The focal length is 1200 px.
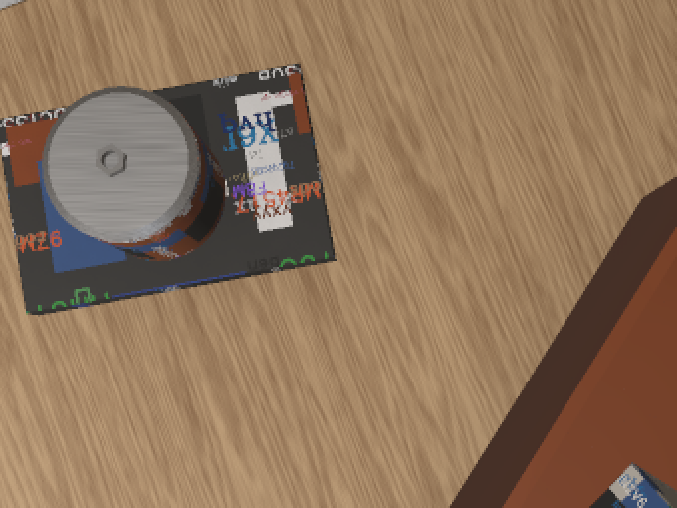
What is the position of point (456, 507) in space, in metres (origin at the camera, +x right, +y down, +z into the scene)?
(0.064, 0.136, 0.642)

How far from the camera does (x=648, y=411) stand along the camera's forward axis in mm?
670

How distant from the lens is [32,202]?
0.670 meters

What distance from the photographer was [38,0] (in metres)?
0.708

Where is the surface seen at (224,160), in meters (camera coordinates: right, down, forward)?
(-0.064, -0.052, 0.669)

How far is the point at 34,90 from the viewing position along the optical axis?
70.3cm

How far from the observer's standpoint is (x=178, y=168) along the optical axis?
0.557 meters

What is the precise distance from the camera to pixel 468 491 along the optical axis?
63.5cm

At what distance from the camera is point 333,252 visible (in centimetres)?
66.3

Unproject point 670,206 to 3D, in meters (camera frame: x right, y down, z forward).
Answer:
(0.157, -0.023, 0.565)

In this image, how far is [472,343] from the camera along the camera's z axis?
0.681 metres

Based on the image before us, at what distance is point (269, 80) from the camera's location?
0.672 m
